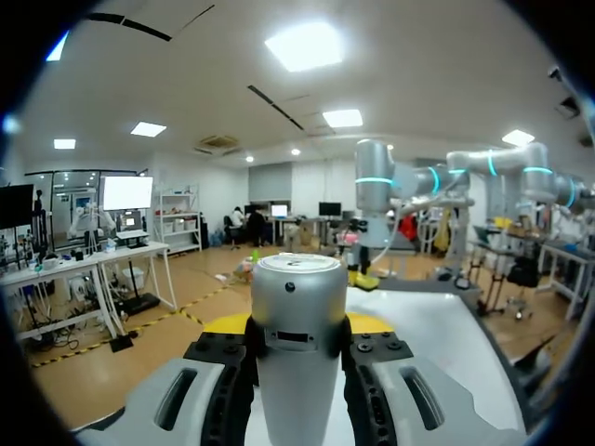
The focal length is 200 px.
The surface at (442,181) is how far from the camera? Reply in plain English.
0.57 m, roughly.
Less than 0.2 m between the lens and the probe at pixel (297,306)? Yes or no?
yes
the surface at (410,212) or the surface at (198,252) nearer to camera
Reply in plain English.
Going with the surface at (410,212).
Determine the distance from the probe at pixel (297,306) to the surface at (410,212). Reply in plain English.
Roughly 1.69 m.
